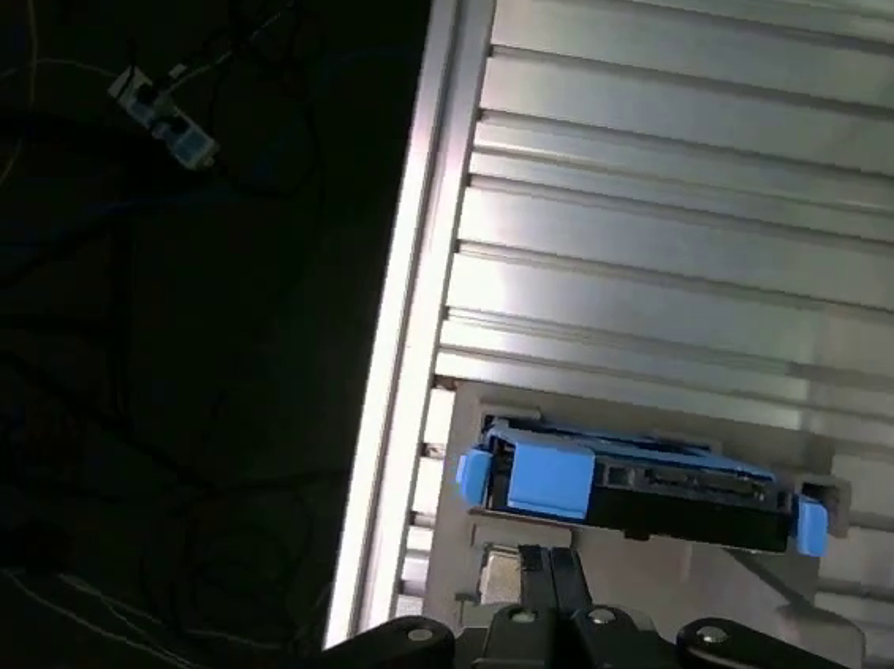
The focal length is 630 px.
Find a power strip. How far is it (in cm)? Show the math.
Position in the image: (195, 151)
Edges: (118, 76), (212, 164)
Size in the image = √((212 − 118)² + (164 − 76)²) = 129 px
Actual size ≈ 24.4 cm
Distance from the camera = focal length × actual size ÷ size in the image = 630 × 24.4 ÷ 129 = 119.2 cm
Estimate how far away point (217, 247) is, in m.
1.200
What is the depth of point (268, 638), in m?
1.175
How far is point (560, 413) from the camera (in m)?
0.358
